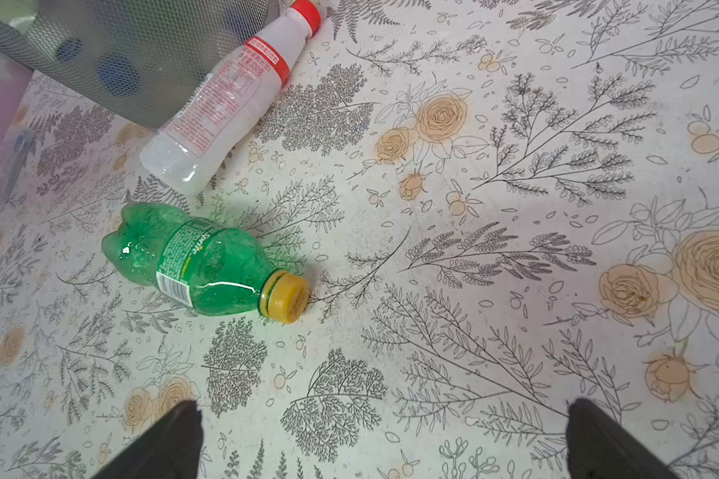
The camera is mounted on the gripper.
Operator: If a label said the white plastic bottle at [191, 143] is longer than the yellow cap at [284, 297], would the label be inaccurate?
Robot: no
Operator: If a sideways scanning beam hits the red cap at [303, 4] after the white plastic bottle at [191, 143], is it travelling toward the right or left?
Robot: right
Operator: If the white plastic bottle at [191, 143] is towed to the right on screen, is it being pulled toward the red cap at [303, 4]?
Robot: yes
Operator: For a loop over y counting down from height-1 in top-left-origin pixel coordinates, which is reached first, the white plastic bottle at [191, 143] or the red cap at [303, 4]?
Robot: the white plastic bottle
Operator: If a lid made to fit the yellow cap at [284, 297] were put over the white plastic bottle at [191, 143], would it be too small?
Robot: yes
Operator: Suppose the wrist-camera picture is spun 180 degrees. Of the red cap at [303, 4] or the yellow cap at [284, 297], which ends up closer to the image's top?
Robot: the yellow cap
